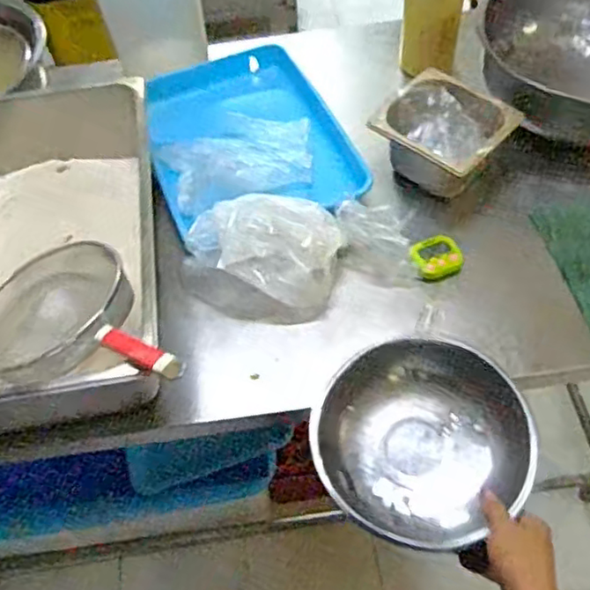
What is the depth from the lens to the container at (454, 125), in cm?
96.5
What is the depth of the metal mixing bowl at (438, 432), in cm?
65.7
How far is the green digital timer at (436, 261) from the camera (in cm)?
90.3
